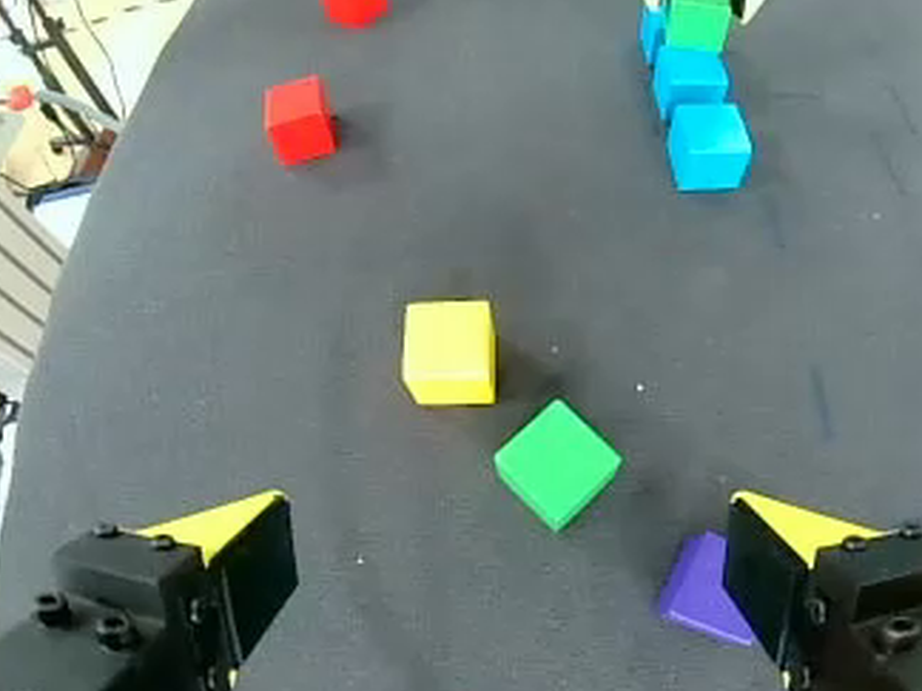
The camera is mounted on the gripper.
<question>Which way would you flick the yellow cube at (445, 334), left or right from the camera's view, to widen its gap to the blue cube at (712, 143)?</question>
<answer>Left.</answer>
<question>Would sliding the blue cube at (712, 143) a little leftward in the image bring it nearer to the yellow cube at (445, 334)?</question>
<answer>Yes.</answer>
